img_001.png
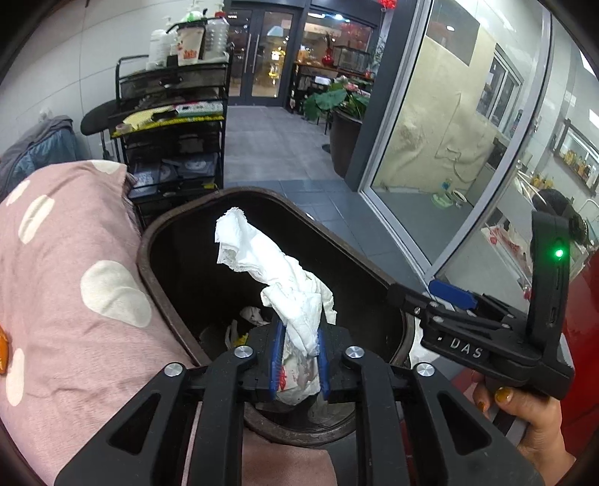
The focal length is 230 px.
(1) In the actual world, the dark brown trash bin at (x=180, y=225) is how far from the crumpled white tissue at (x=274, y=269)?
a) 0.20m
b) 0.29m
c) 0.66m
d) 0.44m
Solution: a
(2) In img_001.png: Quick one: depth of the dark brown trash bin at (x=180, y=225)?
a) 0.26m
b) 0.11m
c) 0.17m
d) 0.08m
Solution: a
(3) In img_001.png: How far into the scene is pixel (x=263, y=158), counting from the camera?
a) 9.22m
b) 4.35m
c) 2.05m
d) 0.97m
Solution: c
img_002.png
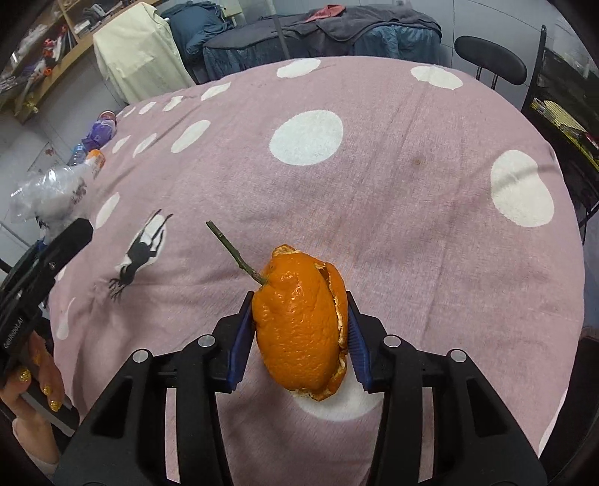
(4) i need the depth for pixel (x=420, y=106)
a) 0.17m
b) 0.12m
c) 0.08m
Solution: a
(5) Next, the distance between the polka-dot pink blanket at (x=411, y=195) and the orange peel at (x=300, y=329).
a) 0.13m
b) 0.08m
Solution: a
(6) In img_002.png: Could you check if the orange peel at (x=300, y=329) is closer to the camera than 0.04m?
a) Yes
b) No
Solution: b
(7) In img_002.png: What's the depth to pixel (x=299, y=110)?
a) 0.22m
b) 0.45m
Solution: a
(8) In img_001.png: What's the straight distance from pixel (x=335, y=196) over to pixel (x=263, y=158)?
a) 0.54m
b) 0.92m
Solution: b
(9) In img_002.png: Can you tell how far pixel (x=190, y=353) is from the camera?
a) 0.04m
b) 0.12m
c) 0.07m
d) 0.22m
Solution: c
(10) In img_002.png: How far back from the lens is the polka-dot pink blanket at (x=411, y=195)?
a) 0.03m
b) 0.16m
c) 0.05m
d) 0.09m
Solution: b
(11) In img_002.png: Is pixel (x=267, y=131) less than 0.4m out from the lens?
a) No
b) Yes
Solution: b
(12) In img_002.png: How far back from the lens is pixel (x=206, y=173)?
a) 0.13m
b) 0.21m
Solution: b
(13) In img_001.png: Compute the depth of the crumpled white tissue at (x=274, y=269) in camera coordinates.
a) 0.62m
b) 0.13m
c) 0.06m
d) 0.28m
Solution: b
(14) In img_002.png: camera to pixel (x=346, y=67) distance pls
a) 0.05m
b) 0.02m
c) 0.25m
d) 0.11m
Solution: c
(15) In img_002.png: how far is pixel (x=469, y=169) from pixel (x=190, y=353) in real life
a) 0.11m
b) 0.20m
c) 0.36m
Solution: b
